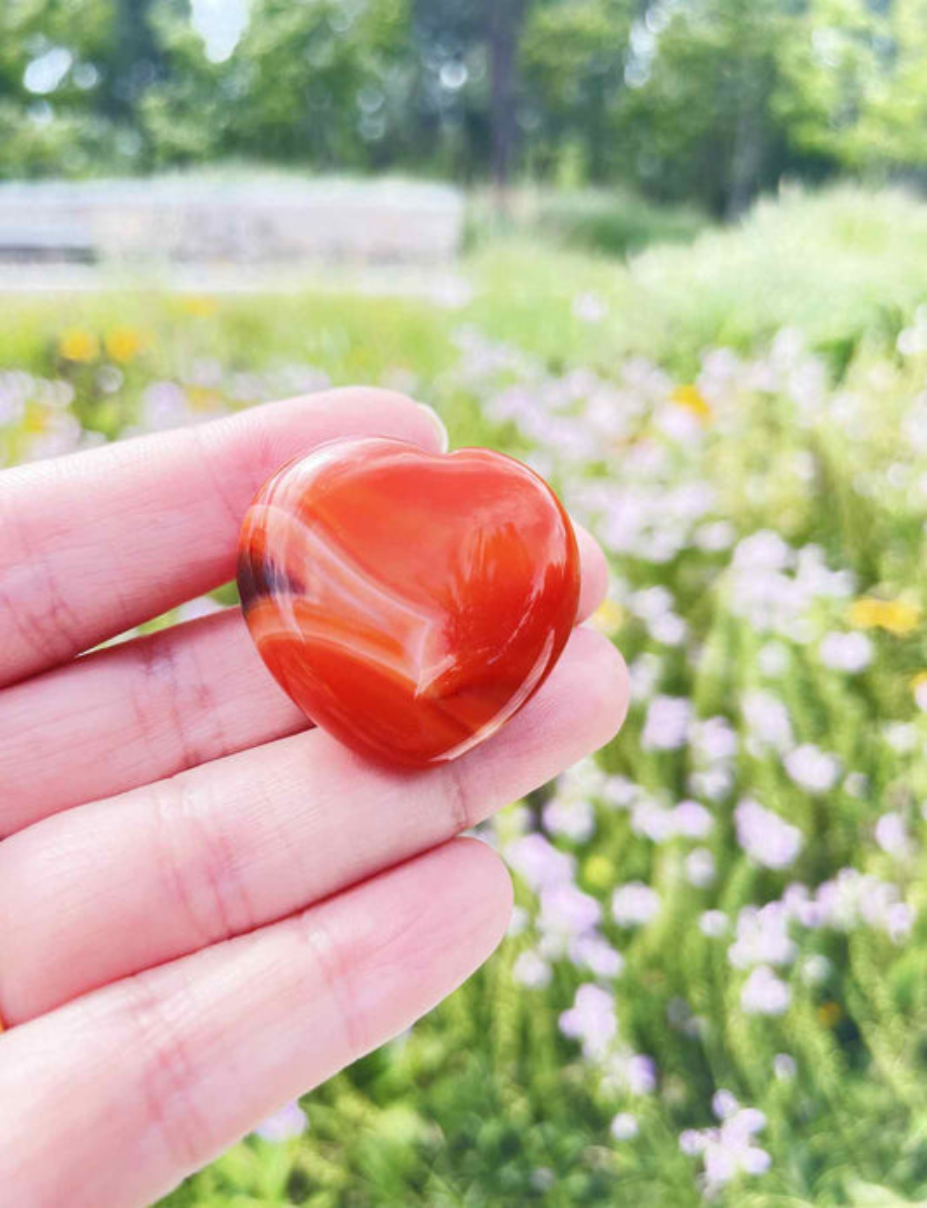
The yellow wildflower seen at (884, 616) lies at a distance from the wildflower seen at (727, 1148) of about 41.1cm.
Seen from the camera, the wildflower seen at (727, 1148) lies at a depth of 87.6cm.
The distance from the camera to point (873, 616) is 114.5cm.
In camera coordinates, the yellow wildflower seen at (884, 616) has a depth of 114.1cm.
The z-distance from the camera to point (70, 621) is 92.9cm.
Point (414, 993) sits 81.0cm from the camera.
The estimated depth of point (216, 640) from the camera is 94.2cm.
